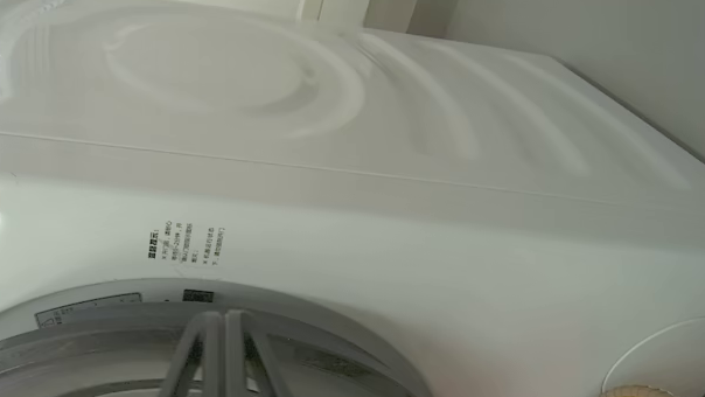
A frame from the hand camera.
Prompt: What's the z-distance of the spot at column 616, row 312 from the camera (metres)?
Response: 0.467 m

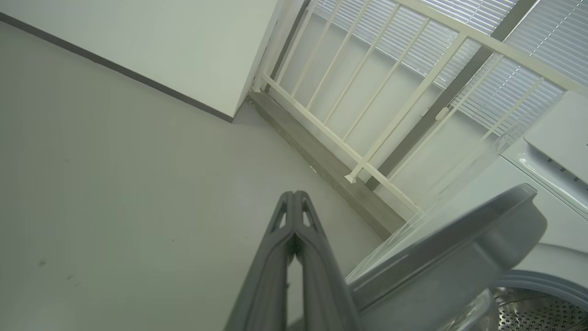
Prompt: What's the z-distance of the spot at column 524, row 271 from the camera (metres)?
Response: 0.347 m

